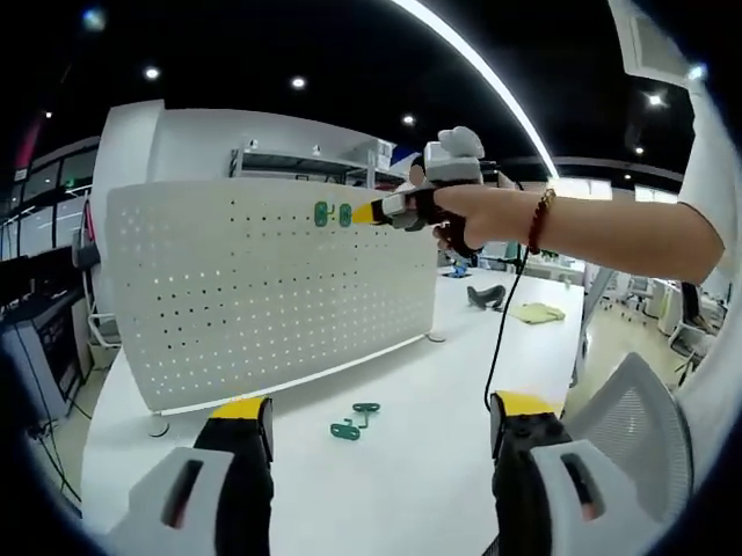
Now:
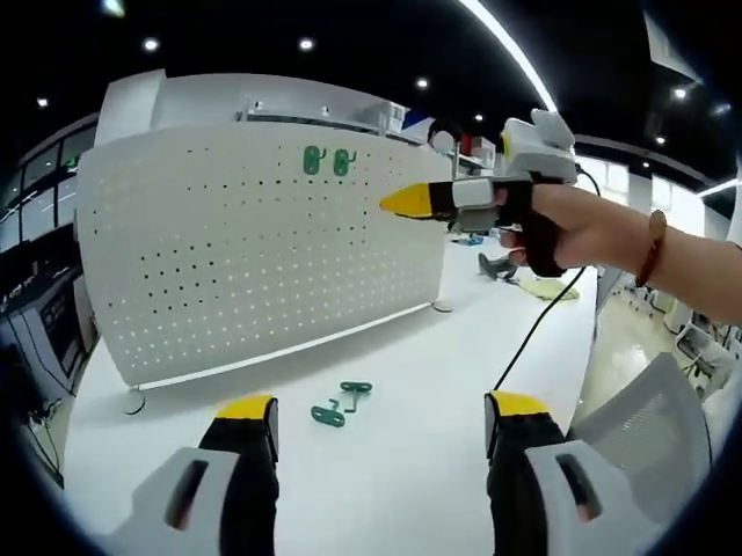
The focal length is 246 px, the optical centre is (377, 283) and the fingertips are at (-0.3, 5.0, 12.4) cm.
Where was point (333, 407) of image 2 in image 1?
[348, 424]
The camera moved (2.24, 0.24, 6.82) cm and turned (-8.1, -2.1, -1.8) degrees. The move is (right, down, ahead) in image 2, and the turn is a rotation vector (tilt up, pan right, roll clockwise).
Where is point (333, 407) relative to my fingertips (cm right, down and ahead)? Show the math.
Match in image 1: (348, 424)
Lens distortion: too large to triangulate
Depth by eye ~ 29.3 cm
Right of the camera ~ -5.8 cm
Down from the camera ~ 16.5 cm
From the fingertips = (right, down, depth) - fingertips = (-5.8, 16.5, 29.3) - (-0.3, 5.0, 12.4) = (-5.5, 11.5, 16.9) cm
Would closing now pinch that exact spot? no
